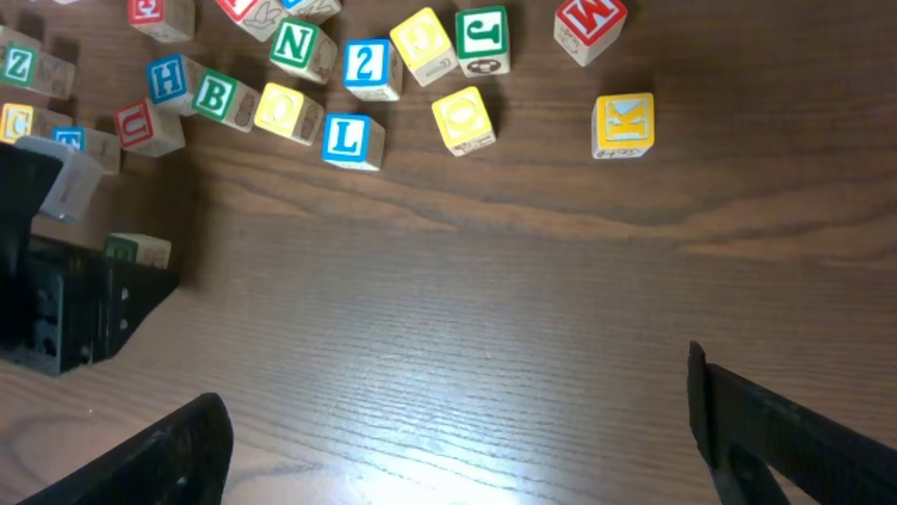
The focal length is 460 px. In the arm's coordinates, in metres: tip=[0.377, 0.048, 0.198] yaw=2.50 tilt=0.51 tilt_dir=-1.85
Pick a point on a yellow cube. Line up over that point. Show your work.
Yellow cube: pixel (624, 111)
Going straight down, the gripper lands at: (506, 320)
Gap right in the picture ≈ 0.068 m
Gap up in the picture ≈ 0.122 m
Picture right, in the arm's axes = (cos(yaw), sin(yaw)) = (cos(2.50), sin(2.50)) = (-0.801, 0.598)
Picture up, in the arm's axes = (-sin(yaw), cos(yaw)) = (-0.598, -0.801)
Move = gap right × picture right + gap up × picture up = 0.068 × (-0.801, 0.598) + 0.122 × (-0.598, -0.801) = (-0.127, -0.057) m
Goal = tip + move = (0.377, 0.048) + (-0.127, -0.057) = (0.250, -0.009) m
Distance to move = √((-0.127)² + (-0.057)²) = 0.139 m
Lined up before moving (within 0.02 m)? 0.139 ≥ 0.02, so no
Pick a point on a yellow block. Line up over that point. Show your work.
Yellow block: pixel (278, 111)
Going straight down, the gripper lands at: (506, 320)
Gap right in the picture ≈ -0.146 m
Gap up in the picture ≈ 0.135 m
Picture right, in the arm's axes = (cos(yaw), sin(yaw)) = (cos(2.50), sin(2.50)) = (-0.801, 0.598)
Picture up, in the arm's axes = (-sin(yaw), cos(yaw)) = (-0.598, -0.801)
Move = gap right × picture right + gap up × picture up = -0.146 × (-0.801, 0.598) + 0.135 × (-0.598, -0.801) = (0.036, -0.195) m
Goal = tip + move = (0.377, 0.048) + (0.036, -0.195) = (0.413, -0.147) m
Distance to move = √(0.036² + (-0.195)²) = 0.198 m
Lined up before moving (within 0.02 m)? 0.198 ≥ 0.02, so no
